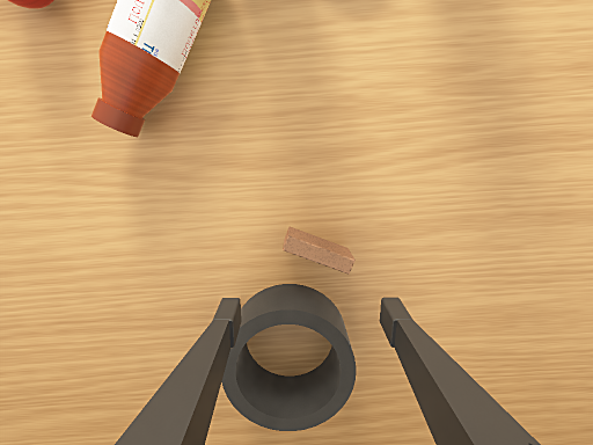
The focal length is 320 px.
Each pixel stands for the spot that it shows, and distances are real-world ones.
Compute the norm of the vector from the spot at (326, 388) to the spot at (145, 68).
25.8 centimetres
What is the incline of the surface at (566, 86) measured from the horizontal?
0 deg
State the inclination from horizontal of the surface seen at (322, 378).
90 deg
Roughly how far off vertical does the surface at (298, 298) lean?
0 deg
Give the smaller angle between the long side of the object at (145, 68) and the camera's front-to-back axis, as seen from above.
29 deg
